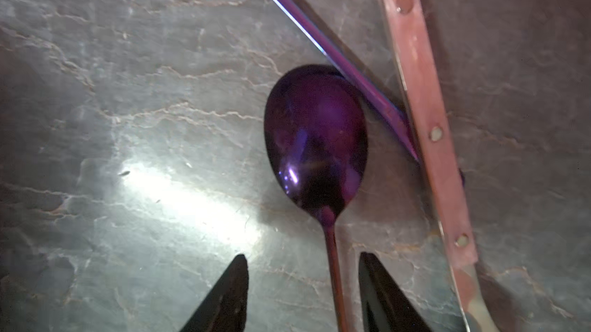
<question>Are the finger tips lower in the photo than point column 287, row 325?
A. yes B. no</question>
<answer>B.</answer>
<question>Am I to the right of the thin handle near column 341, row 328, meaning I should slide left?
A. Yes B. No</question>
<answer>B.</answer>
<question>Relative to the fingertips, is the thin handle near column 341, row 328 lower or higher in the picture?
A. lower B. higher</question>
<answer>A.</answer>
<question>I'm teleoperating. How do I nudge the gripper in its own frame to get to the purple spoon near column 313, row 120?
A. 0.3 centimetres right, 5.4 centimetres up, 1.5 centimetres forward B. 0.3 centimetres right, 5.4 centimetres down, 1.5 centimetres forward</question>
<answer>A.</answer>
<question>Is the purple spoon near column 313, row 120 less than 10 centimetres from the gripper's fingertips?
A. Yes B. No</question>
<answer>A.</answer>
